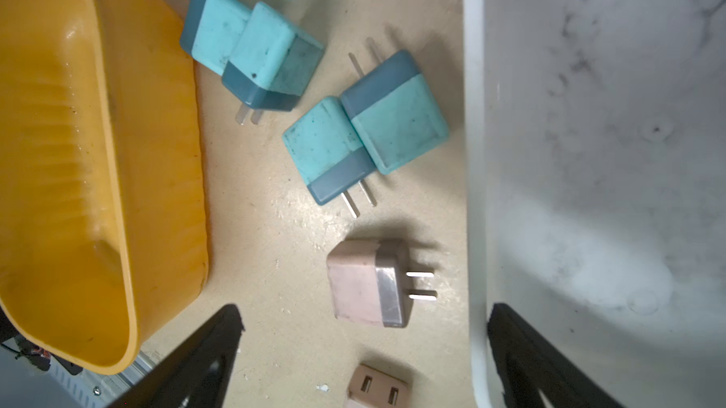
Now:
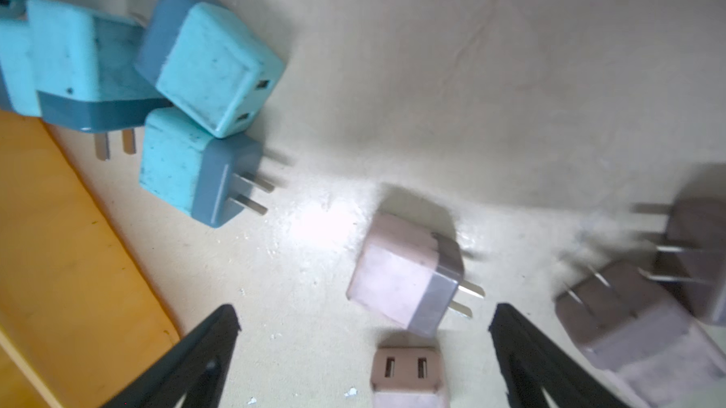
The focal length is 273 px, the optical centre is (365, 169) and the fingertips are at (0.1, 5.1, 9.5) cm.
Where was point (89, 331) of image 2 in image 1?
[163, 240]
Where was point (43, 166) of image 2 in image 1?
[181, 95]
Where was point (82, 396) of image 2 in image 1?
[143, 288]
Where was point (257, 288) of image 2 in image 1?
[290, 266]
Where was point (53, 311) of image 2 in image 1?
[151, 214]
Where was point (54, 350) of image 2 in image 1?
[142, 245]
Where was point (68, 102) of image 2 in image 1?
[248, 82]
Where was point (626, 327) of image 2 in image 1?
out of view
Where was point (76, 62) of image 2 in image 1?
[269, 60]
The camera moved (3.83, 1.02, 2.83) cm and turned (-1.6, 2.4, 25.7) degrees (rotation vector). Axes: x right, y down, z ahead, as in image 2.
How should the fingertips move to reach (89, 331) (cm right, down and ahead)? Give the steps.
In image 1: (163, 240)
Lens distortion: small
Corrected for the turn = (163, 240) rotated by (1.6, -2.4, -25.7) degrees = (198, 318)
Shift in x = 198 − 89 = 109 px
Pixels from centre = 198 − 365 = -167 px
Depth = (focal length × move right − pixels from centre × move ahead) / shift = (273 × 3.83 − (-167) × 2.83) / 109 = (1045.59 − (-472.61)) / 109 = 1518.2 / 109 = 13.9 cm
Right of the camera ≈ -14.1 cm
Down from the camera ≈ 7.7 cm
Offset = (right, down, depth) − fingertips = (-14.1, 7.7, 13.9) − (0.1, 5.1, 9.5) = (-14.2, 2.6, 4.4) cm
Is that point where the fingertips would close? no
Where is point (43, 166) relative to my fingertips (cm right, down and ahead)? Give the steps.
In image 1: (181, 95)
Lens distortion: small
Corrected for the turn = (181, 95) rotated by (1.6, -2.4, -25.7) degrees = (147, 178)
Shift in x = 147 − 43 = 104 px
Pixels from centre = 147 − 365 = -218 px
Depth = (focal length × move right − pixels from centre × move ahead) / shift = (273 × 3.83 − (-218) × 2.83) / 104 = (1045.59 − (-616.94)) / 104 = 1662.53 / 104 = 16.0 cm
Right of the camera = (x − centre x) × depth / focal length = (43 − 365) × 16.0 / 273 = -18.9 cm
Down from the camera = (y − centre y) × depth / focal length = (166 − 169) × 16.0 / 273 = -0.2 cm
Offset = (right, down, depth) − fingertips = (-18.9, -0.2, 16.0) − (0.1, 5.1, 9.5) = (-19.0, -5.3, 6.5) cm
Is that point where the fingertips would close? no
